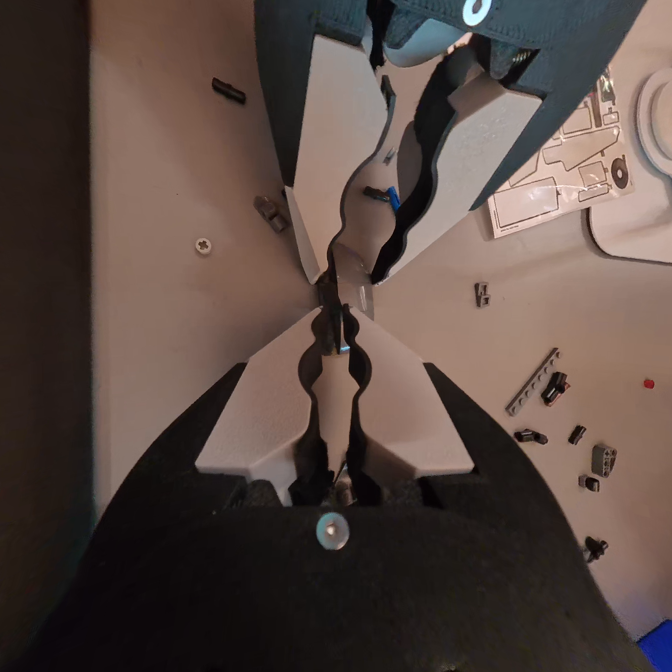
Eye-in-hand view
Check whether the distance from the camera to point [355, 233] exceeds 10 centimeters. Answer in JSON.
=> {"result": true}
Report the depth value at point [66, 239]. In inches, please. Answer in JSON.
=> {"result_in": 4.8}
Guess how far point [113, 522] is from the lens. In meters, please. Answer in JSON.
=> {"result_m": 0.054}
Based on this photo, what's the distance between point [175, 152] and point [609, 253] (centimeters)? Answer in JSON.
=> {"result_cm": 31.3}
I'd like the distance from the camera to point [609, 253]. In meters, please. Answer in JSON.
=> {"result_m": 0.226}
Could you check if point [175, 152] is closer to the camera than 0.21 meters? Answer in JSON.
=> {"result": true}
